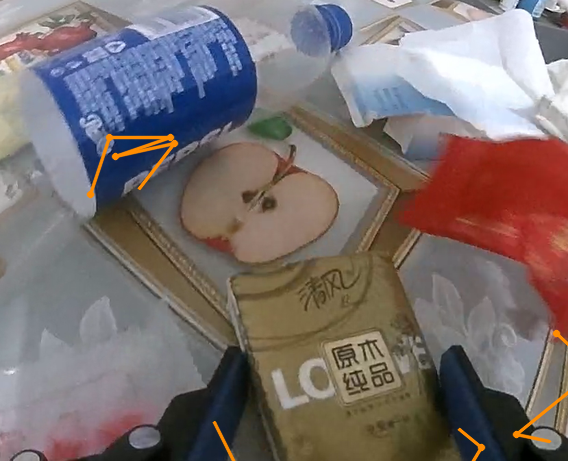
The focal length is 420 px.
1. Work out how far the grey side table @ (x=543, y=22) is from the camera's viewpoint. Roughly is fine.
0.82 m
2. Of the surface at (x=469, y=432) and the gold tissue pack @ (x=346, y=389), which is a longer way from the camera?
the gold tissue pack @ (x=346, y=389)
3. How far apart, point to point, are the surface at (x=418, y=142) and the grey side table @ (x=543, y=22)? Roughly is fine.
0.96 m
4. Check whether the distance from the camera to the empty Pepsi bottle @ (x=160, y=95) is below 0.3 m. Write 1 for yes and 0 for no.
1
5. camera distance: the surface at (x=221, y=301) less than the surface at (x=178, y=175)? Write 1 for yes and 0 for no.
1
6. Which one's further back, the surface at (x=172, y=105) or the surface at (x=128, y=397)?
the surface at (x=172, y=105)
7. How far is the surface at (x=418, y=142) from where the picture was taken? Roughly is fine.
0.22 m
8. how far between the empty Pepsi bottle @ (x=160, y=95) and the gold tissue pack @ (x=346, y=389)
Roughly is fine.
0.11 m
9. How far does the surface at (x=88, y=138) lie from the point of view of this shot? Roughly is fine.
0.12 m
